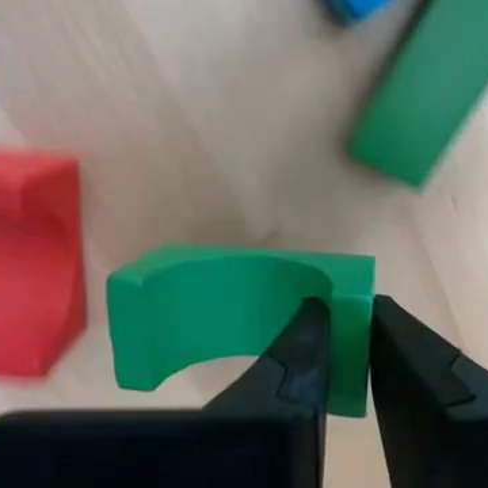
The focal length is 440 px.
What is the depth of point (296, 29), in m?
0.117
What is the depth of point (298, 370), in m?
0.067
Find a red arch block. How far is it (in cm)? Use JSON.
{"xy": [10, 185], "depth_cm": 10.5}
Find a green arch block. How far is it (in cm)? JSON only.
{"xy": [204, 300], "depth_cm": 10.9}
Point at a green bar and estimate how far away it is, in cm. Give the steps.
Pixel: (462, 41)
Endpoints: (402, 49), (478, 99)
Apparent size = √((478 − 402)² + (99 − 49)²) = 91 px
Real size ≈ 2.3 cm
Depth = focal length × real size ÷ apparent size = 440 × 2.3 ÷ 91 = 11.1 cm
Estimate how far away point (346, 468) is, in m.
0.176
